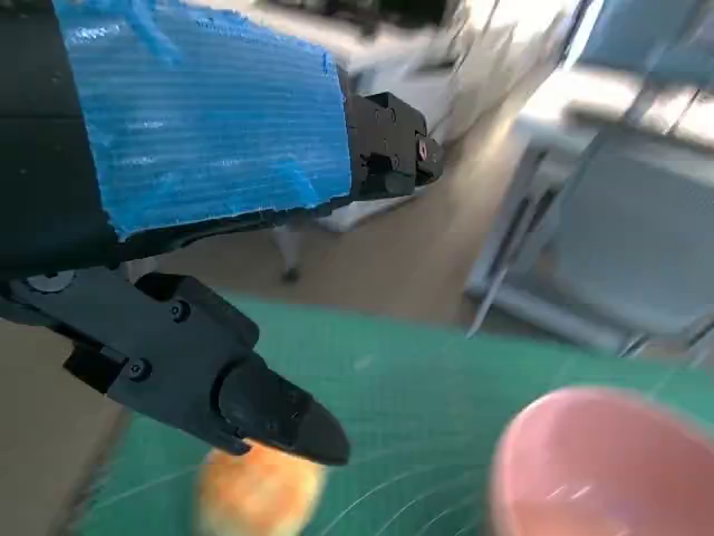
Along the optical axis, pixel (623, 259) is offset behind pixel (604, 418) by 0.586 metres.
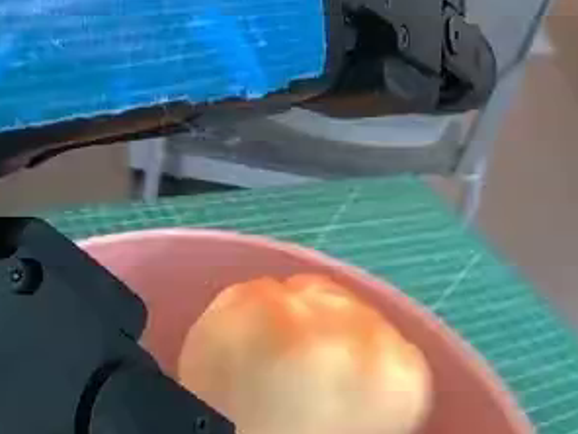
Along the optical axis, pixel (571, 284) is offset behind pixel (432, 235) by 1.187 metres.
